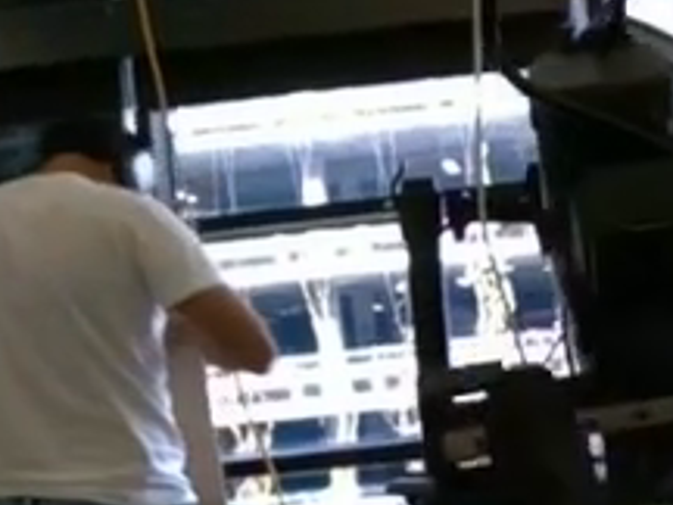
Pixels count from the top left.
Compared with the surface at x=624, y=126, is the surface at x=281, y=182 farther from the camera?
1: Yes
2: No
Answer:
1
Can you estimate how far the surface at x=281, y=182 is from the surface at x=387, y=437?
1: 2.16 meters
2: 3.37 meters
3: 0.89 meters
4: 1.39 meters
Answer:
3
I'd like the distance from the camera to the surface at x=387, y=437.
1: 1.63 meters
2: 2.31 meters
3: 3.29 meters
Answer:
3
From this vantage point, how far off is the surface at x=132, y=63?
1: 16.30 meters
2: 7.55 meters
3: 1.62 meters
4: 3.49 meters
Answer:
4
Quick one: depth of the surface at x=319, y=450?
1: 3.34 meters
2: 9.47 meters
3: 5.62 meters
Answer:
1
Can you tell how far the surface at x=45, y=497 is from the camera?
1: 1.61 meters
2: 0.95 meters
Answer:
1
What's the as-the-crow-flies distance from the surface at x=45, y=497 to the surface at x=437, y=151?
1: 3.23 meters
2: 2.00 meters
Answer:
2
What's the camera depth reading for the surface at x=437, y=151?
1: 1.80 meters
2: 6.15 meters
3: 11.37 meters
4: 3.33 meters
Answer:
4
